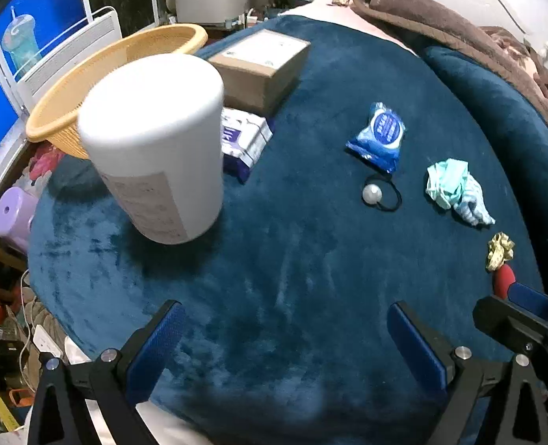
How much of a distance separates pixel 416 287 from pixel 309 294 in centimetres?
12.6

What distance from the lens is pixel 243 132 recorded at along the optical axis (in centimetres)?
25.7

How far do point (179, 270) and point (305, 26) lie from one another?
2.356 ft

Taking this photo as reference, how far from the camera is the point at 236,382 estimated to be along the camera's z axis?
0.17 meters

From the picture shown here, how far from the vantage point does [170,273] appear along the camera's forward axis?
0.671ft

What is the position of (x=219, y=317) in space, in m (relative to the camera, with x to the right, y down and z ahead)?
(-0.048, 0.082, 0.194)

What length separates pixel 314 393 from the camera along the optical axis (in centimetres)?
17.3

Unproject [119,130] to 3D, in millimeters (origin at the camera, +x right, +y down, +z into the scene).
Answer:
(-77, -46, 97)

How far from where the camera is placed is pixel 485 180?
33.3cm

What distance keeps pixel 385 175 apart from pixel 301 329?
223 mm

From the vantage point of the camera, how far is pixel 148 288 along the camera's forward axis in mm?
197

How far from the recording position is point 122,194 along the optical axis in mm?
135

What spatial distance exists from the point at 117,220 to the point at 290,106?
0.27 meters

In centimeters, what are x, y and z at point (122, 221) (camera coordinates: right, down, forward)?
(-15.8, -0.3, 21.8)

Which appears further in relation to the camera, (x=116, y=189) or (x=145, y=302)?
(x=145, y=302)

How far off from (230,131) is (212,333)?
0.681 feet

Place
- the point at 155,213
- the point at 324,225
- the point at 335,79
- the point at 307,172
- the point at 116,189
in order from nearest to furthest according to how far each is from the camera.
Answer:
the point at 116,189, the point at 155,213, the point at 324,225, the point at 307,172, the point at 335,79

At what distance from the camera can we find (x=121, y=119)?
0.10 m

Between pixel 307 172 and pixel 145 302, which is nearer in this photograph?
pixel 145 302

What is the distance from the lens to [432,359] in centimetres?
5.7

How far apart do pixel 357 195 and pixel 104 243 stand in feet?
0.94

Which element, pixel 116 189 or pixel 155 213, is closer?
pixel 116 189

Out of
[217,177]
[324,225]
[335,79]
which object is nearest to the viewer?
[217,177]
